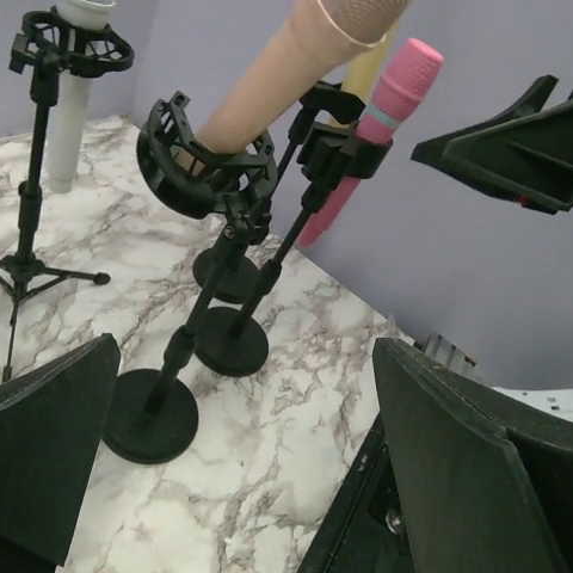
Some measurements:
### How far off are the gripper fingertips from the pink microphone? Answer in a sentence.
It's 348 mm.

